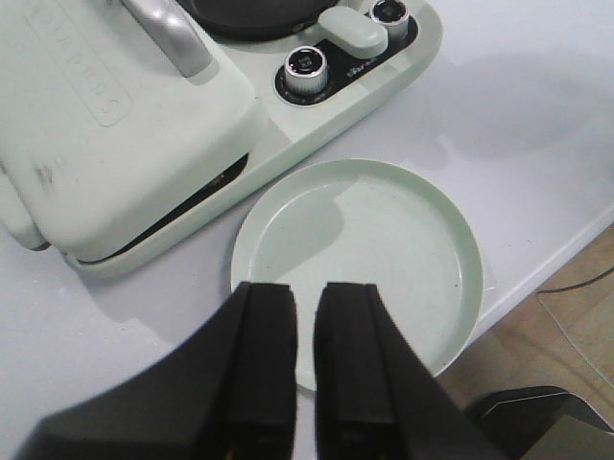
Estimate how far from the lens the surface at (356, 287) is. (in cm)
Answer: That's 11.3 cm.
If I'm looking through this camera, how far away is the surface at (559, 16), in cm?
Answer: Looks like 47.1 cm.
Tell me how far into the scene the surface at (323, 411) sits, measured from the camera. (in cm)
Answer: 8.8 cm.
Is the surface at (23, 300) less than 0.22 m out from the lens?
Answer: no
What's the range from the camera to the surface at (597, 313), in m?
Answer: The depth is 1.152 m.
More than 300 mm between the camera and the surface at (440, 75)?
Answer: yes
